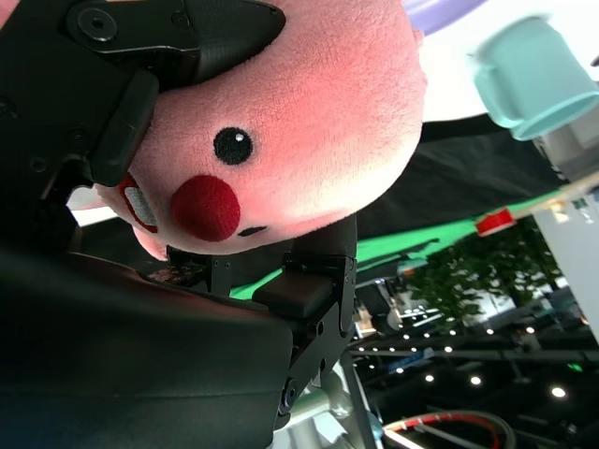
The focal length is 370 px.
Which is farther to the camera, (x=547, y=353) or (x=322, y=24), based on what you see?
(x=547, y=353)

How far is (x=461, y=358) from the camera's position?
12.730 ft

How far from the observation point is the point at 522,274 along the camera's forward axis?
4.464 meters

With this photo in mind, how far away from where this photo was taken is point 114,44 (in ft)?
0.204

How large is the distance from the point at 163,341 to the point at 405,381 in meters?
4.464

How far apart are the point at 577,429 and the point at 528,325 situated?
1208mm

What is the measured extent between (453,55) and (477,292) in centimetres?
458.5

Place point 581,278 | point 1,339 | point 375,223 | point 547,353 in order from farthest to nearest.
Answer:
1. point 547,353
2. point 581,278
3. point 375,223
4. point 1,339

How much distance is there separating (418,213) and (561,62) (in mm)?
505

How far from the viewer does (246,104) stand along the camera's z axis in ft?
0.254

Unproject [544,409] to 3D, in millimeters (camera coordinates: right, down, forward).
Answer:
(1936, 1457, 2915)

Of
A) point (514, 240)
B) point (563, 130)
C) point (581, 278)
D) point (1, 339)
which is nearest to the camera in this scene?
point (1, 339)

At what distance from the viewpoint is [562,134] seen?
70.34 inches

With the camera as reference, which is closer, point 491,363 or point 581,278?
point 581,278

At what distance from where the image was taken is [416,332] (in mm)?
4193

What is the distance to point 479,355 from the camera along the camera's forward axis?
3702mm

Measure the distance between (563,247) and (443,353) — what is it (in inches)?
82.05

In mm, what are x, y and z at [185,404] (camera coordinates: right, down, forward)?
(-20, 31, 63)

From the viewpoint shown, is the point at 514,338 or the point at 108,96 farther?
the point at 514,338

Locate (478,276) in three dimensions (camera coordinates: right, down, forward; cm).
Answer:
(212.6, 59.2, 442.4)

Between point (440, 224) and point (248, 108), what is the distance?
2.740 ft

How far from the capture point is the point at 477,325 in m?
4.134

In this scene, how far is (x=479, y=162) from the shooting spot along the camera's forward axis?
2.949 ft
